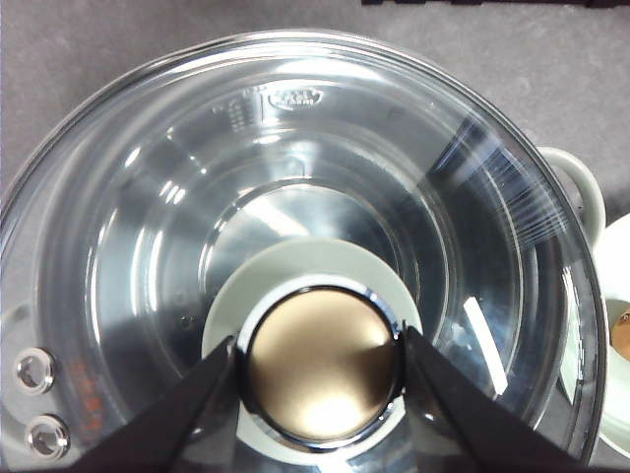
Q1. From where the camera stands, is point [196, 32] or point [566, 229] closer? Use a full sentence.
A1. Of point [196, 32] and point [566, 229], the one in front from the camera's view is point [566, 229].

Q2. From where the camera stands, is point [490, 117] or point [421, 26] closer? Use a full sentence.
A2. Of point [490, 117] and point [421, 26], the one in front from the camera's view is point [490, 117].

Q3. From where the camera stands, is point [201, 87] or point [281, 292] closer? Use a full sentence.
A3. Of point [201, 87] and point [281, 292], the one in front from the camera's view is point [281, 292].

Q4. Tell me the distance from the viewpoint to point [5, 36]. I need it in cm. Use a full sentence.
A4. Point [5, 36] is at a depth of 32.3 cm.

